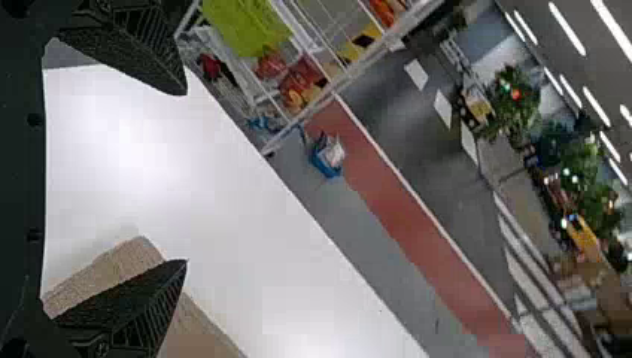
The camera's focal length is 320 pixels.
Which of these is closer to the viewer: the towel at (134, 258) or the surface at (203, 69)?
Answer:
towel at (134, 258)
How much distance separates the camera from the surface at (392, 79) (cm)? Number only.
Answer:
501
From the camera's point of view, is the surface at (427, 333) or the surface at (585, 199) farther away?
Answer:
surface at (585, 199)
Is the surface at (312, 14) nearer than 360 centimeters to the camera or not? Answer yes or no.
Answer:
yes
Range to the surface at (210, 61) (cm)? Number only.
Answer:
164
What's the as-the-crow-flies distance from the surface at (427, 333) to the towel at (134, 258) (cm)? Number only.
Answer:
218
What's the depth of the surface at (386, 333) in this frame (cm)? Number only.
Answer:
50
